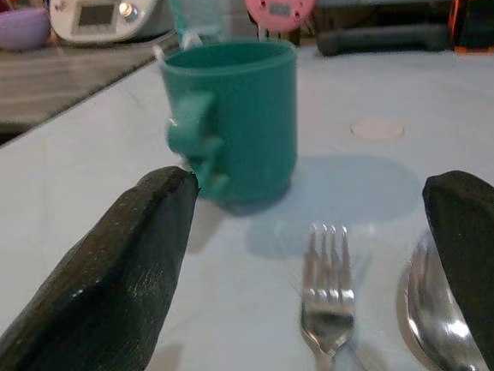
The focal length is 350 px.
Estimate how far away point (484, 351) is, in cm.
7.5
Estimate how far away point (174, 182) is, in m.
0.082
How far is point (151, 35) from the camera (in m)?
0.765
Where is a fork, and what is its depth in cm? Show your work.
Position in the image: (328, 307)
Endpoints: (301, 295), (353, 297)
Apparent size = sqrt((353 - 301)**2 + (297 - 295)**2) = 52 px
Real size ~ 2.3 cm
Depth = focal length * real size / apparent size = 350 * 2.3 / 52 = 15.5 cm
